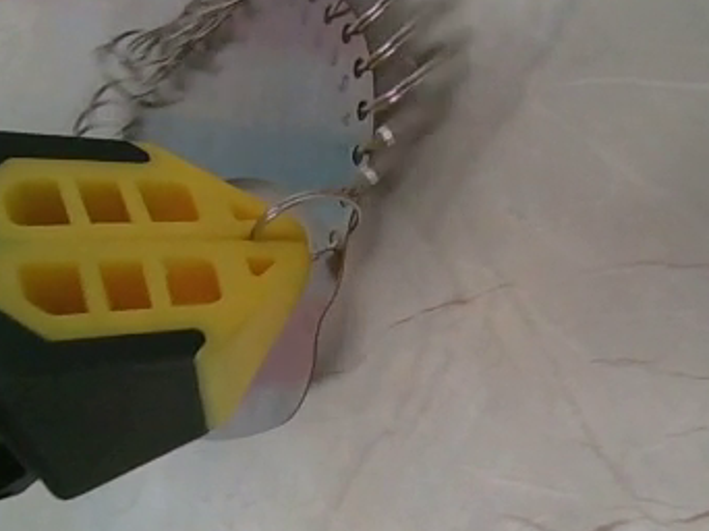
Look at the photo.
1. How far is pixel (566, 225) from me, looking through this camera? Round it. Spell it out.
fifteen centimetres
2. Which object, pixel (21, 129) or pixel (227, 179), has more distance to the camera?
pixel (21, 129)
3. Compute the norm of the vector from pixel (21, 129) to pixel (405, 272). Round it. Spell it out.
twenty-eight centimetres
